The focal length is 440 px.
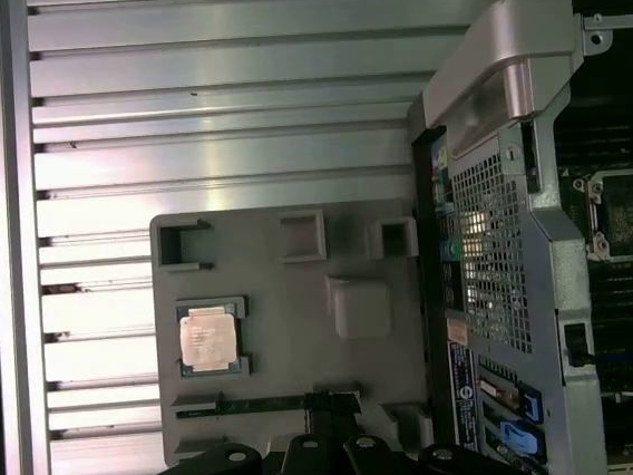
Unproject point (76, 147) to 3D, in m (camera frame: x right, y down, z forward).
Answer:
(-0.204, -0.076, 0.367)

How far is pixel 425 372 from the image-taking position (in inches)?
14.39

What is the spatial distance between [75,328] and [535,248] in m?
0.34

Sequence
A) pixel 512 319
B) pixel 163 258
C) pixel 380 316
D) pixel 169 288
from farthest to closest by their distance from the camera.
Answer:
1. pixel 169 288
2. pixel 163 258
3. pixel 512 319
4. pixel 380 316

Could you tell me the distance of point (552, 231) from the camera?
213mm

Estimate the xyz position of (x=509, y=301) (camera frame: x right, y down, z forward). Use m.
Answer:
(0.109, 0.036, 0.251)

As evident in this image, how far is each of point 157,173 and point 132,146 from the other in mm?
32

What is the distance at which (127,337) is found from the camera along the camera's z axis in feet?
1.18

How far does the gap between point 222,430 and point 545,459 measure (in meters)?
0.24

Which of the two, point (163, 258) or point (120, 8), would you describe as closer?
point (163, 258)

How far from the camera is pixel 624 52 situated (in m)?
0.25

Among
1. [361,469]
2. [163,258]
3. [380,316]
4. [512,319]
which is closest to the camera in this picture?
[361,469]

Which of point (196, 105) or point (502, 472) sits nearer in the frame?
point (502, 472)

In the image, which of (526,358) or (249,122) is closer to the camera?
(526,358)

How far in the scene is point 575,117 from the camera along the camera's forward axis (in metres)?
0.37

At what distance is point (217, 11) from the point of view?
0.38 meters

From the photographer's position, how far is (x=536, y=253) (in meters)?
0.22

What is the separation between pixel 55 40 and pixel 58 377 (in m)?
0.28

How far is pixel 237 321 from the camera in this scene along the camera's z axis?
350 millimetres

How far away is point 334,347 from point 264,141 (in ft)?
0.60

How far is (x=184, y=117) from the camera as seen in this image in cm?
37.1

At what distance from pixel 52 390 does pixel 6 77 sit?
26.8 cm

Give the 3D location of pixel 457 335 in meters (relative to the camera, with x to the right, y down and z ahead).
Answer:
(0.106, 0.074, 0.334)
